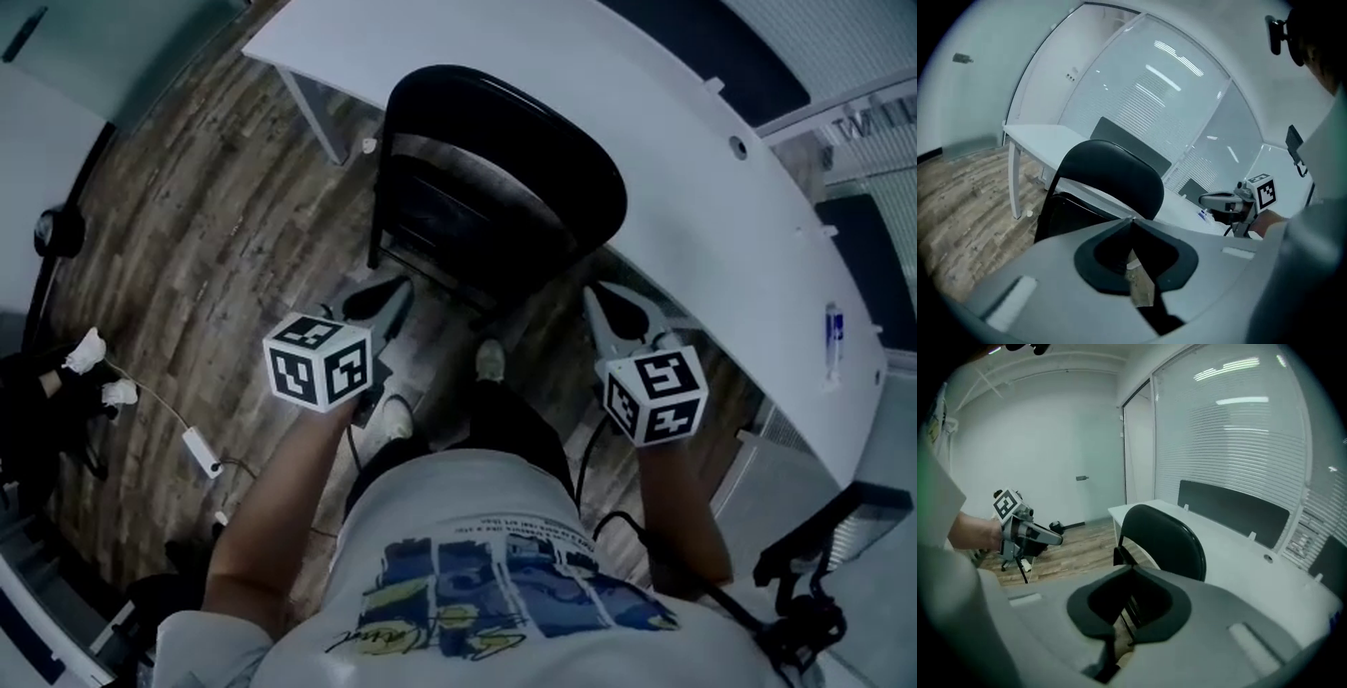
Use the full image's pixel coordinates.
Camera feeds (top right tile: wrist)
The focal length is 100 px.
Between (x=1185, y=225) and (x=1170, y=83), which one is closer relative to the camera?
(x=1185, y=225)

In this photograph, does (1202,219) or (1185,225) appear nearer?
(1185,225)

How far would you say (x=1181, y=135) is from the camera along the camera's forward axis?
906 millimetres

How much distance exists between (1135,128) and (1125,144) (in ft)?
0.57

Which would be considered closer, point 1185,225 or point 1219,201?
point 1219,201

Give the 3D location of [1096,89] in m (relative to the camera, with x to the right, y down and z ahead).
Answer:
(-0.306, -0.737, 0.727)

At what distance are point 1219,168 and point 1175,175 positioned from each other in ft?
2.15

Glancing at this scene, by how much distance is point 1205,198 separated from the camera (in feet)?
0.70

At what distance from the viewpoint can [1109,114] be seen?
815mm

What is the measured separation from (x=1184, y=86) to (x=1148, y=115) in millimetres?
492

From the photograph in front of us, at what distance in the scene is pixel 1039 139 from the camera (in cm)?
40.0

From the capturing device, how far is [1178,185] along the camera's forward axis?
1.08 meters

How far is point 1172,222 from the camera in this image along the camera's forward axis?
552 millimetres

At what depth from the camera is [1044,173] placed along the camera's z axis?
99.5 cm

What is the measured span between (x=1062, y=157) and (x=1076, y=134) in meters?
0.50

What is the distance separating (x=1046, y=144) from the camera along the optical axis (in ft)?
1.36

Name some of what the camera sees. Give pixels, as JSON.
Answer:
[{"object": "chair", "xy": [1112, 178]}]

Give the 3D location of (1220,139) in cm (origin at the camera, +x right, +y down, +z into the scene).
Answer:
(105.0, -38.6, 92.9)
